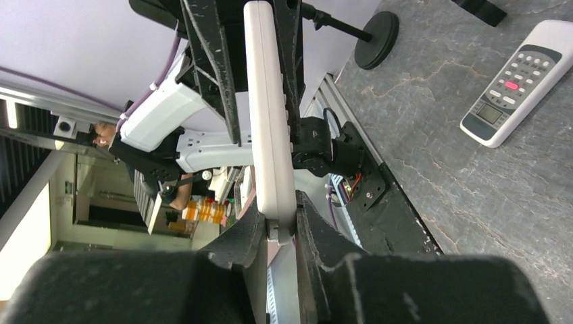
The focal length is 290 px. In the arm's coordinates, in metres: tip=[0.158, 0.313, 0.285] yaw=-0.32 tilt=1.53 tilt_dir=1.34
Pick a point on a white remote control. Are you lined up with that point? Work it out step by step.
White remote control: pixel (540, 62)
Spot straight below the gripper: (563, 260)
Error right in the image ≈ 0.071 m, ignoring height (the point only appears left of the landing spot because of the viewpoint)
Error up in the image ≈ 0.176 m
Image right, in the arm's axes = (cos(yaw), sin(yaw)) = (cos(-0.32), sin(-0.32)) = (0.949, -0.315)
Image up, in the arm's axes = (-sin(yaw), cos(yaw)) = (0.315, 0.949)
Move = error right × image right + error up × image up = 0.071 × (0.949, -0.315) + 0.176 × (0.315, 0.949) = (0.123, 0.145) m
Goal = tip + move = (0.158, 0.313) + (0.123, 0.145) = (0.281, 0.458) m
Distance to move = √(0.123² + 0.145²) = 0.190 m
Lined up (within 0.02 m)? 0.190 ≥ 0.02, so no
